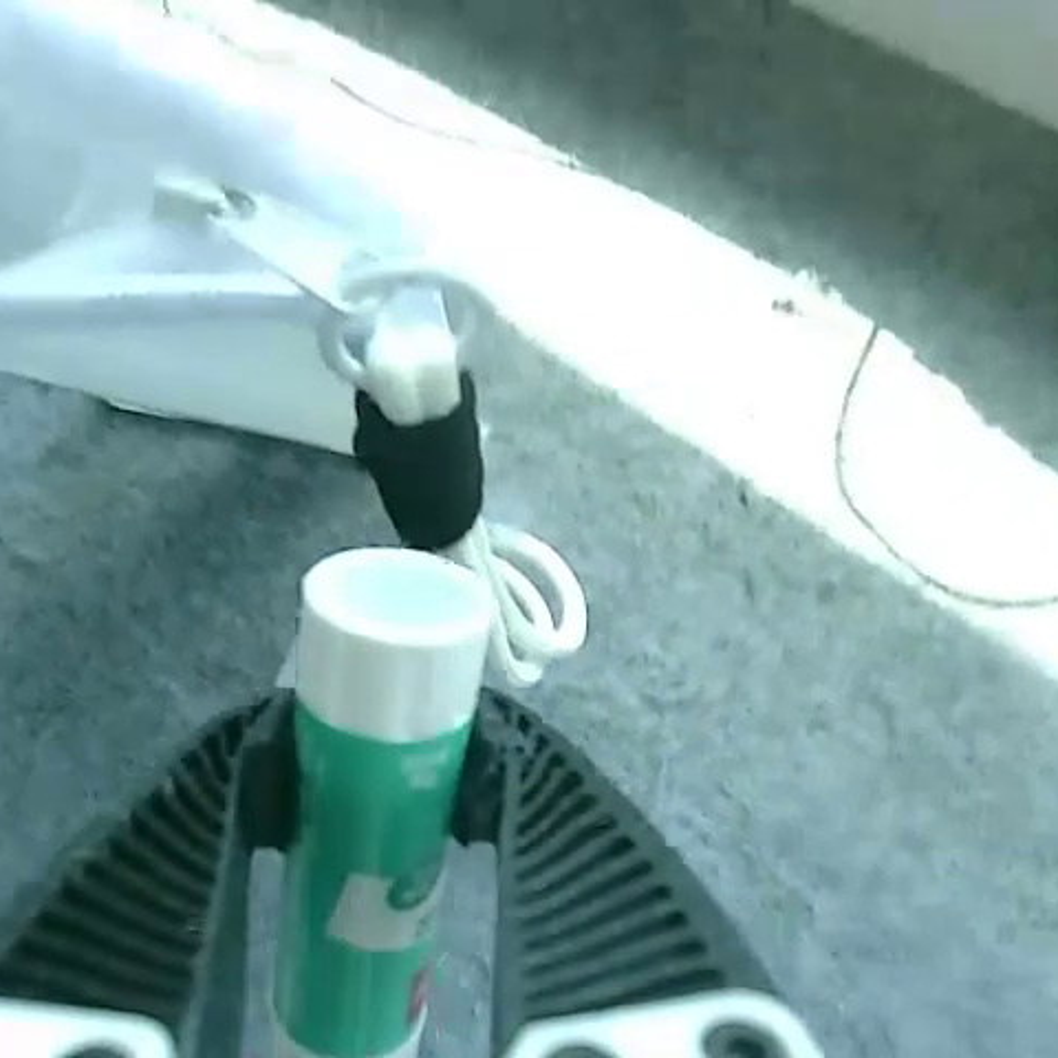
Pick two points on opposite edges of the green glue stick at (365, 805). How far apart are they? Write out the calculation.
Real size: about 1.8 cm
Opposite edges: (300, 799), (451, 815)
Apparent size = sqrt((451 - 300)^2 + (815 - 799)^2) = 152 px
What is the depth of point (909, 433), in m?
0.328
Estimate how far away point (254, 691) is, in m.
0.293
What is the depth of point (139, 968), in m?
0.082
